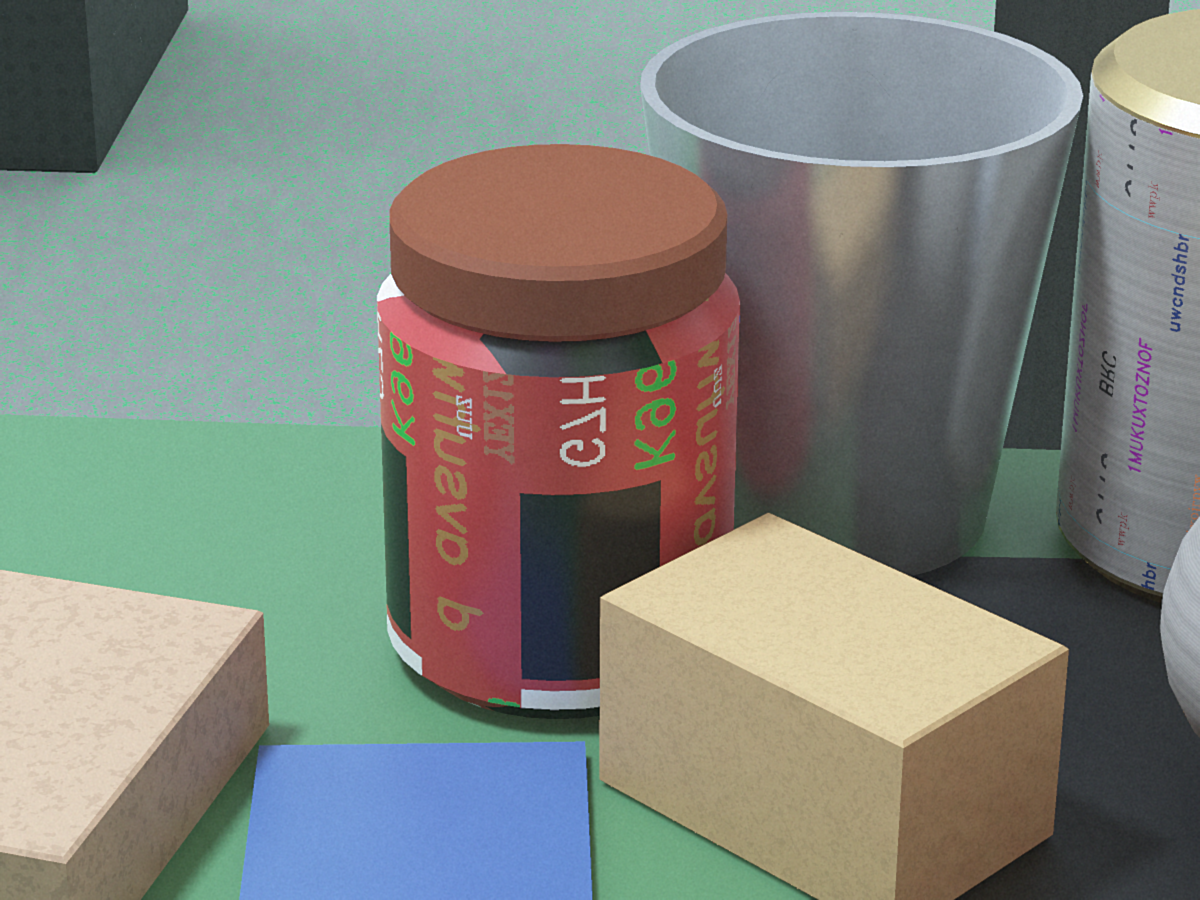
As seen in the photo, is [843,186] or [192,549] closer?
[843,186]

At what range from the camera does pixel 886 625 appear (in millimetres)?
556

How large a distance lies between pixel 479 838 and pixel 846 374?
0.127 m

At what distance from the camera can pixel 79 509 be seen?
0.681 meters

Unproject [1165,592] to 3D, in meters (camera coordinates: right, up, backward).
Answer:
(0.105, -0.026, -0.573)

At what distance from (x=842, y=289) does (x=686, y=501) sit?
5.7cm

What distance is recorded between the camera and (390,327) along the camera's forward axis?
1.911 ft

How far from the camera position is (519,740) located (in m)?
0.598

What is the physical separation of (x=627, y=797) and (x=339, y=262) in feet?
7.087

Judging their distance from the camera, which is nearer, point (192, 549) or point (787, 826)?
point (787, 826)

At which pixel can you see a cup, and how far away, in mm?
(873, 257), 607 mm

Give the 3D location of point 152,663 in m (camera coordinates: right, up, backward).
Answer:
(-0.083, -0.039, -0.571)

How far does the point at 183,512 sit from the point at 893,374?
164 millimetres

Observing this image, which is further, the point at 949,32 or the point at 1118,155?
the point at 949,32

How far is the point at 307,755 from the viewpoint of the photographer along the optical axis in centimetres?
58.7

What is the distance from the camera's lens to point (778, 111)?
67.7 centimetres

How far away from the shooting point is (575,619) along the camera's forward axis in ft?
1.929

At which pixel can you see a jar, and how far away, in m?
(548, 409), 0.567 m

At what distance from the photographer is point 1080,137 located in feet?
6.624
